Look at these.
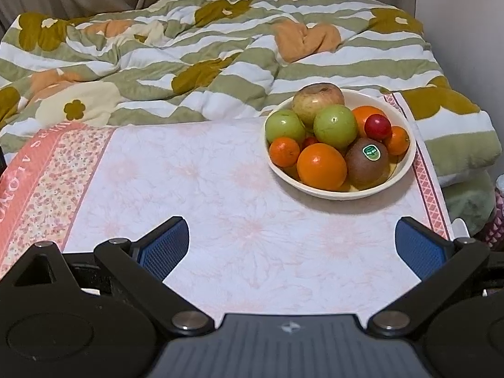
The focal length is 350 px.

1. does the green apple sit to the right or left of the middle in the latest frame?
right
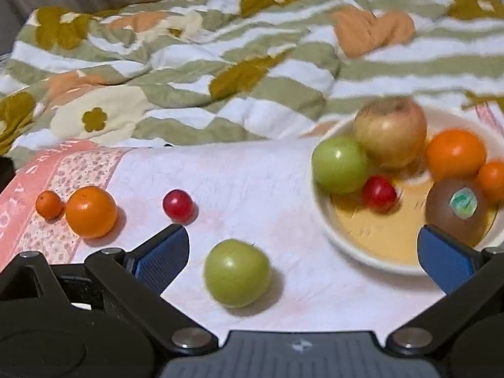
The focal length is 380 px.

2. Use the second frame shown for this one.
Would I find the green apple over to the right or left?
right
